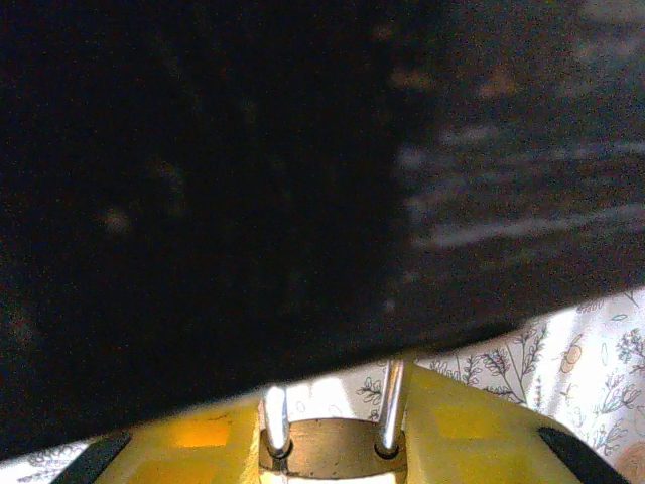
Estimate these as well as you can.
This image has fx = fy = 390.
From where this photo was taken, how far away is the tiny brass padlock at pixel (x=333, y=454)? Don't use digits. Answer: Seventy-six millimetres
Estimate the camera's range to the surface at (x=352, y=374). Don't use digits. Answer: One hundred thirty millimetres
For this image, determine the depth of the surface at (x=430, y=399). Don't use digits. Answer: Seventy-five millimetres
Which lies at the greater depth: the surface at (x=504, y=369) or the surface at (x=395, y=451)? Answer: The surface at (x=504, y=369)
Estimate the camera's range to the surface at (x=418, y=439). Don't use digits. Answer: Seventy-four millimetres
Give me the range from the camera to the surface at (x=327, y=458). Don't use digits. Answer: Seventy-five millimetres
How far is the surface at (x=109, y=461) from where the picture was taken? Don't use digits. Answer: Fifty-eight millimetres
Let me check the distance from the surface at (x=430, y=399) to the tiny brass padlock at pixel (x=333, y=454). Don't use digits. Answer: Twenty-two millimetres
